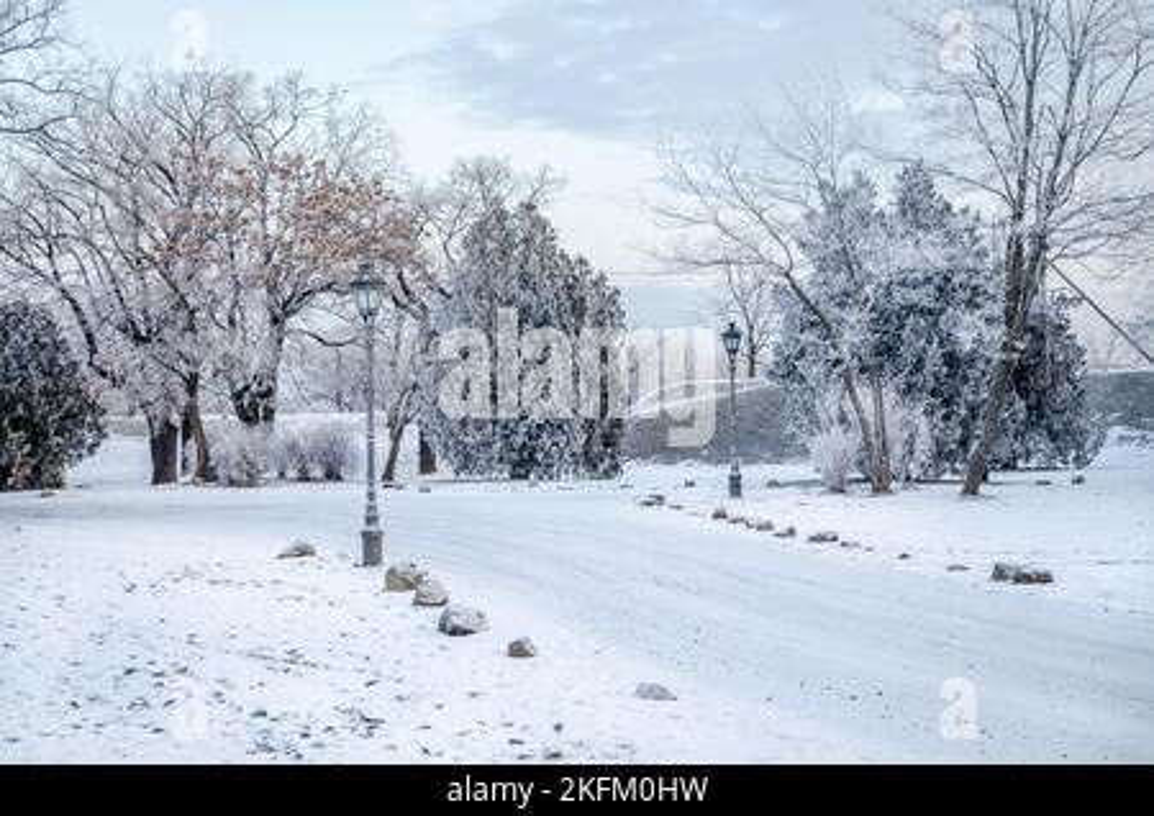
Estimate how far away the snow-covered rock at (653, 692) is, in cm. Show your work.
Edge pixels: (634, 692), (676, 695)
True size ≈ 30.9 cm
Size in pixels = √((676 - 634)² + (695 - 692)²) = 42 px
Focal length ≈ 1080 px
Depth = focal length × true size / size in pixels = 1080 × 30.9 / 42 = 794.6 cm
